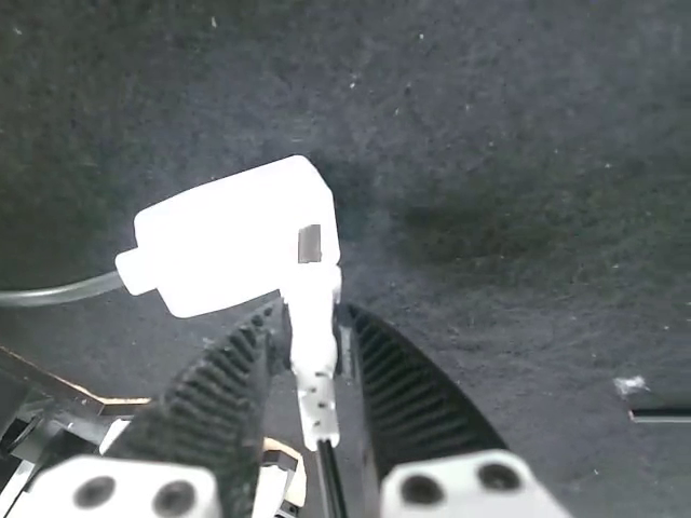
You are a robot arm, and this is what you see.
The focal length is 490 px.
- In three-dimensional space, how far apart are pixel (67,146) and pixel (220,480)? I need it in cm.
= 11.3
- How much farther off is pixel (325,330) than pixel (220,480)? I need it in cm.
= 4.7
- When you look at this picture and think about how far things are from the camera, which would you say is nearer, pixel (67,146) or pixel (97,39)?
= pixel (97,39)
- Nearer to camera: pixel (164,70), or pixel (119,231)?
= pixel (164,70)
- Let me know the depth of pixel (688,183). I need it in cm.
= 12.0
